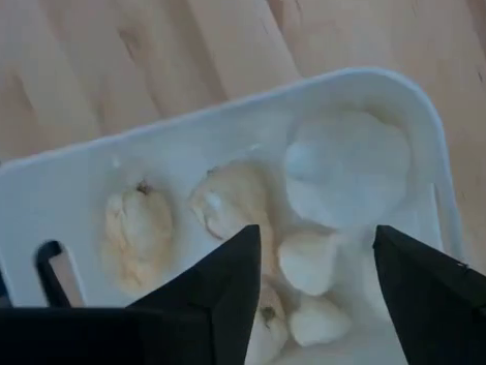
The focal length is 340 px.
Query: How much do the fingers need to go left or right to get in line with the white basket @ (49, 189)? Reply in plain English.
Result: Measured sideways from the fingers, the position of the white basket @ (49, 189) is 13.5 centimetres to the left.
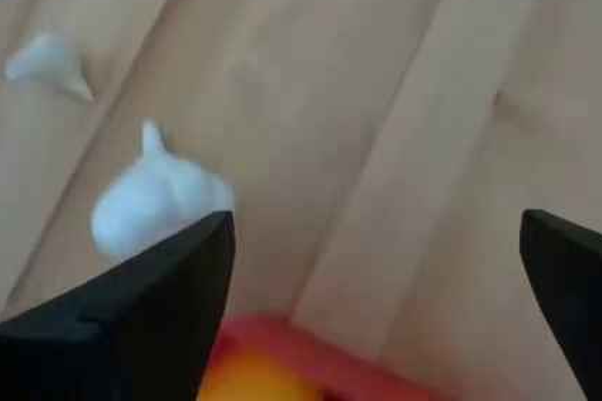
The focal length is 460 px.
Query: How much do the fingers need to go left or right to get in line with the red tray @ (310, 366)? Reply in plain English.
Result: Measured sideways from the fingers, the position of the red tray @ (310, 366) is 2.2 centimetres to the left.
